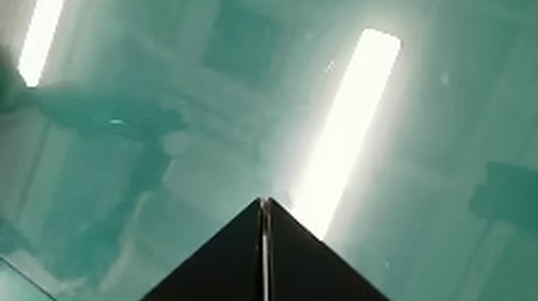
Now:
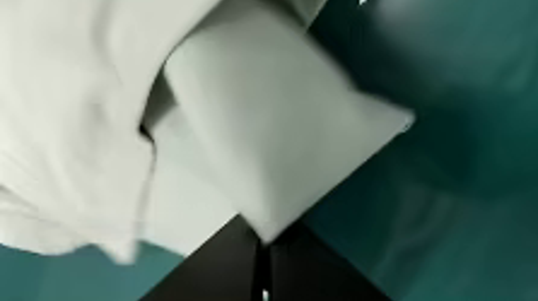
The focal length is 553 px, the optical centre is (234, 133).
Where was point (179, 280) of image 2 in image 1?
on the gripper
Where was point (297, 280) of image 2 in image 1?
on the gripper
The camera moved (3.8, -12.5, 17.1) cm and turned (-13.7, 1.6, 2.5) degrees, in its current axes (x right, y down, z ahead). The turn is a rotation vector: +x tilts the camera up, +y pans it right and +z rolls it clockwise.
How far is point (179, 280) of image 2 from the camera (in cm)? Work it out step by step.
Same point in image 1: it moves with the camera, so can't triangulate
Depth ≈ 11.3 cm
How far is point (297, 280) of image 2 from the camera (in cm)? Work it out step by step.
Same point in image 1: it moves with the camera, so can't triangulate
Depth ≈ 11.3 cm
